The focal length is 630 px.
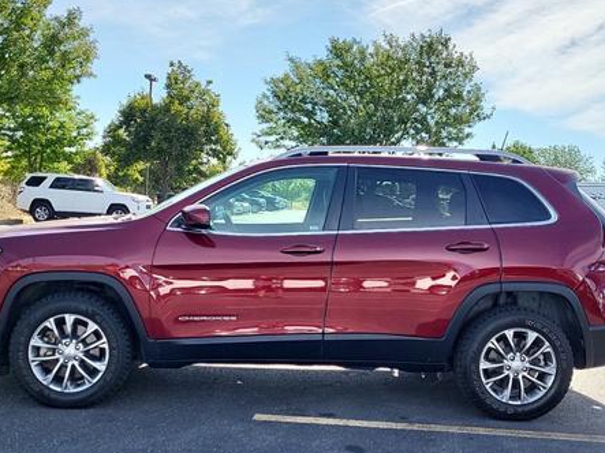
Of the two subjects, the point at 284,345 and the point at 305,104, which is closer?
the point at 284,345

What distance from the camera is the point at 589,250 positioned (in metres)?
4.28

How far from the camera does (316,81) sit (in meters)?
36.2

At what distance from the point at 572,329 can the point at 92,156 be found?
147 feet

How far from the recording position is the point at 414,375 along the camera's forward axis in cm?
537

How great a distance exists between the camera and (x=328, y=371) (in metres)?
5.41

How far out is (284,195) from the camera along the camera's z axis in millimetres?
4478

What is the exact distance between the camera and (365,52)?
35001 mm

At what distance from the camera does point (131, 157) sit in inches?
1481

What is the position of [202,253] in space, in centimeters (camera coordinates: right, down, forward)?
(-66, 18, 418)

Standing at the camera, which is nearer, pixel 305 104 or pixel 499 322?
pixel 499 322

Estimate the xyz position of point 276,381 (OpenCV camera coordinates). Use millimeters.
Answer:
(-211, 1261, 5062)

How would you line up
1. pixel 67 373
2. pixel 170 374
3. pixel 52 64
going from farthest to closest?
pixel 52 64 > pixel 170 374 > pixel 67 373

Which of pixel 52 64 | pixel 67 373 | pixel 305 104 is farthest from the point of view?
pixel 305 104

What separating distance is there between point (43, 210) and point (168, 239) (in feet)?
71.6

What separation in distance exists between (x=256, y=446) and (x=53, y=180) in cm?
2249

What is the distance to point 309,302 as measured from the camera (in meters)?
4.18

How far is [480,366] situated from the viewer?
4239 mm

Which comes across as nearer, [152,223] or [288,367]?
[152,223]

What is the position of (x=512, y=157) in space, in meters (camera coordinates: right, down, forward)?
(1.57, -0.51, 4.73)

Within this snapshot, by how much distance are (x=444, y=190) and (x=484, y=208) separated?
298mm

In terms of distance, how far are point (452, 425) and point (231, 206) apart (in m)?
2.11

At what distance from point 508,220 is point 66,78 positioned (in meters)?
24.1
